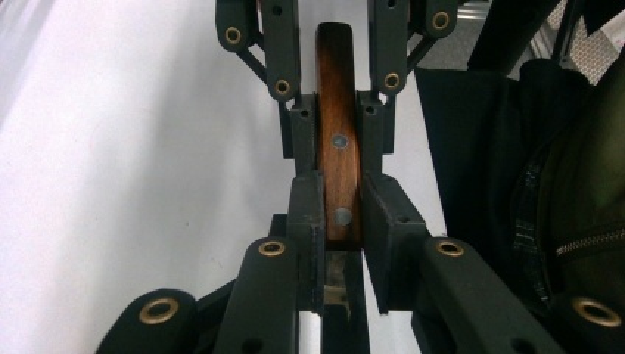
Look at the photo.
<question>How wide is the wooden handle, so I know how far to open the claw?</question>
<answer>0.012 m wide.</answer>
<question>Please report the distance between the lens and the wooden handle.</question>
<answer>0.097 m from the camera.</answer>
